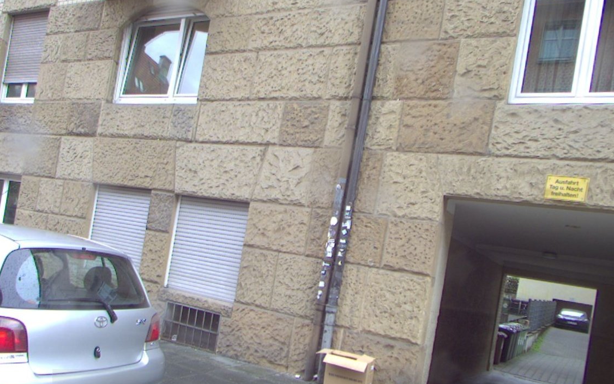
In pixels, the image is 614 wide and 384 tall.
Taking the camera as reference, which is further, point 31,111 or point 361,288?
point 31,111

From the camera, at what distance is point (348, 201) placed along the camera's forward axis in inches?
267

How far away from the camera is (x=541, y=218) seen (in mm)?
6837

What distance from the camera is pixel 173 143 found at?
837 cm

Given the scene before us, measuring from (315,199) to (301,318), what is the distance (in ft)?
4.91

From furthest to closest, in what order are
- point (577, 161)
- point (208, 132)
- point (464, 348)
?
point (464, 348), point (208, 132), point (577, 161)

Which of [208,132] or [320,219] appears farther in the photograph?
[208,132]

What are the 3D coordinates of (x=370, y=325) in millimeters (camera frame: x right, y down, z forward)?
(764, 1550, 6389)

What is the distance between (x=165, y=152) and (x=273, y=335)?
3.33 m

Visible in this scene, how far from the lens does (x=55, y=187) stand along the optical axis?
31.3 feet

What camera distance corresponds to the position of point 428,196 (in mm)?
6401

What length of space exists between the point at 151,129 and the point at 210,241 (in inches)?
83.5

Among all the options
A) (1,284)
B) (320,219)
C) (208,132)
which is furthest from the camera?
(208,132)

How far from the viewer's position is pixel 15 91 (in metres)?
11.6

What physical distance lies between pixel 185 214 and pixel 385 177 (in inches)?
128

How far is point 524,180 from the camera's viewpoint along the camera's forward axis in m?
5.97

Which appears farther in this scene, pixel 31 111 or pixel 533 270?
pixel 533 270

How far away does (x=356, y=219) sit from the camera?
6.74 metres

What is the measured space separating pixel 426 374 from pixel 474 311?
18.4 feet

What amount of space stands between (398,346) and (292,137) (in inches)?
118

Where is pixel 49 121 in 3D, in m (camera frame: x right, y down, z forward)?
(-4.78, -1.25, 9.97)

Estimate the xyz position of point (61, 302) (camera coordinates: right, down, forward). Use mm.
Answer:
(-1646, 707, 3464)

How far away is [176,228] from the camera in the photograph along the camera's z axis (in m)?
8.21
